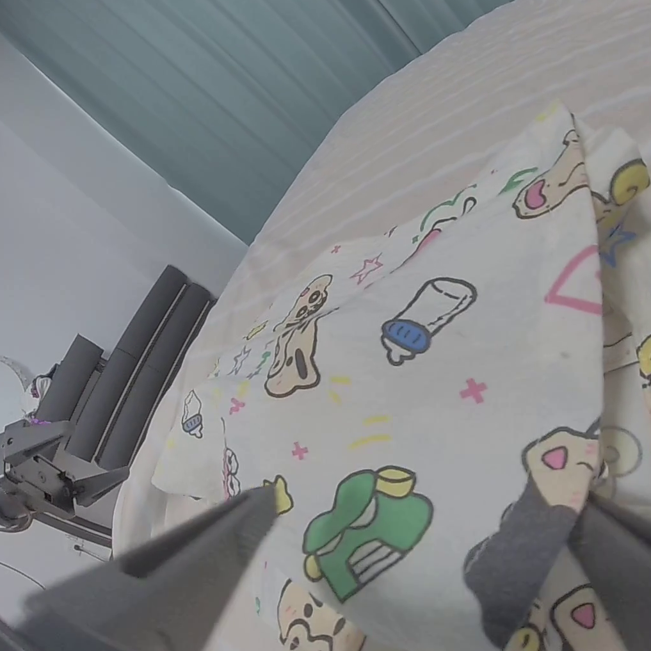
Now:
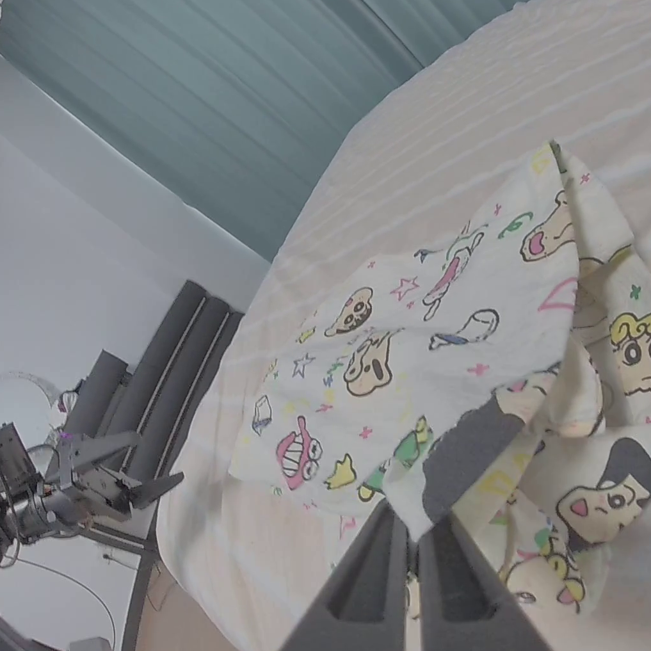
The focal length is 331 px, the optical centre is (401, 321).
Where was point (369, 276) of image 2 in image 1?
[332, 261]
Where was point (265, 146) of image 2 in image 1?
[253, 129]
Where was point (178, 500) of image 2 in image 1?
[131, 503]
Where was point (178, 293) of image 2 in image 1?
[158, 278]
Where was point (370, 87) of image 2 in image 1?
[365, 73]
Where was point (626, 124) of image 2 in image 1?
[646, 101]
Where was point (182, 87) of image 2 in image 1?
[172, 65]
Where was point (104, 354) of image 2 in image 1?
[79, 338]
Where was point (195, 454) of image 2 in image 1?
[148, 453]
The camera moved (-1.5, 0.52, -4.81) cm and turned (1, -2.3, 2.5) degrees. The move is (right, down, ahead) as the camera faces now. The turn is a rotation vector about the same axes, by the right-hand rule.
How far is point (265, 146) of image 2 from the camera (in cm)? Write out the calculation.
Same point in image 1: (253, 129)
Lens distortion: too large to triangulate
Depth by eye ≈ 161.7 cm
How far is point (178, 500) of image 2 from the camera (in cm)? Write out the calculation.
Same point in image 1: (131, 503)
Lens distortion: too large to triangulate
Depth by eye ≈ 40.3 cm
